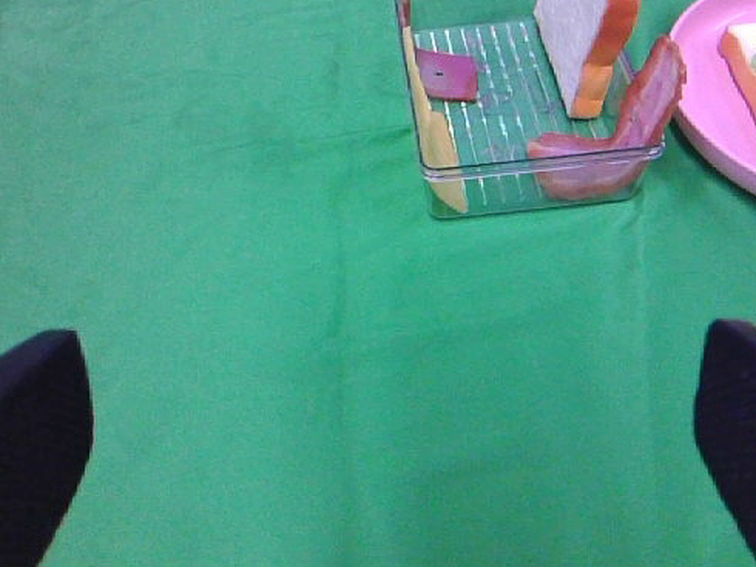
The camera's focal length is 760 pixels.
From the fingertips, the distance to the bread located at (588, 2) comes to 15 inches.
